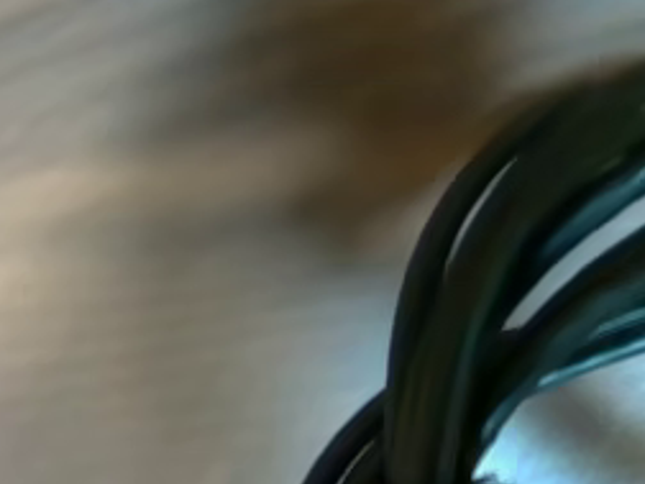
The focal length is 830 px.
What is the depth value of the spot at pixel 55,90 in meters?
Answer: 0.122 m
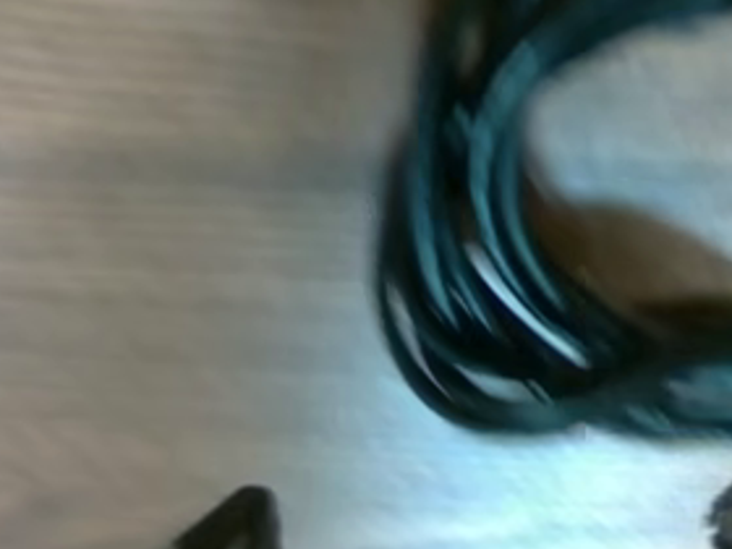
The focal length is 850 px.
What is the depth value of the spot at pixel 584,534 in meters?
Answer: 0.196 m
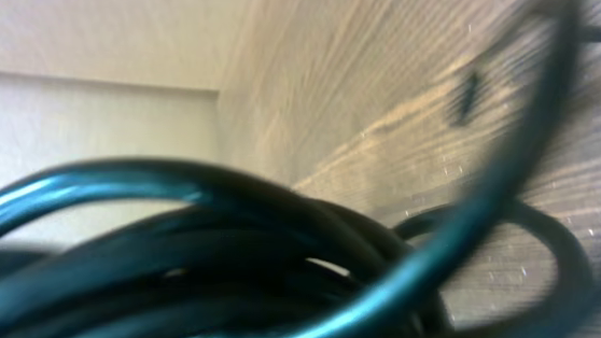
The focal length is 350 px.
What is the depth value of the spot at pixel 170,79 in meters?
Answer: 0.886 m
